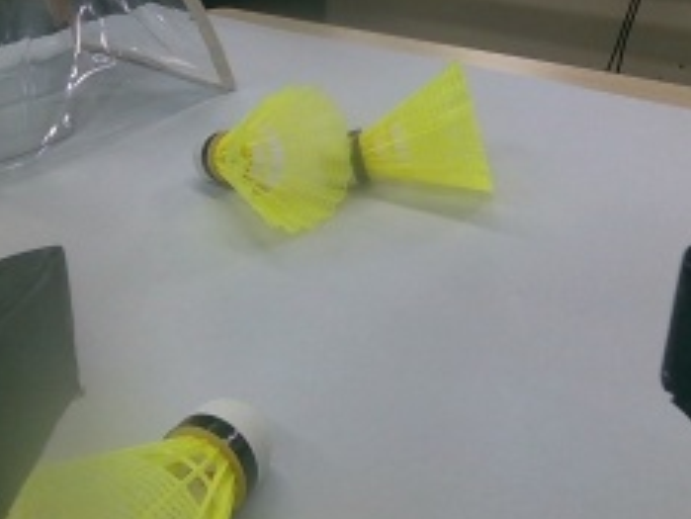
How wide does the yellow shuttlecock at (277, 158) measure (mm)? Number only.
60
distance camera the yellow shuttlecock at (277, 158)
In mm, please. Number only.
298
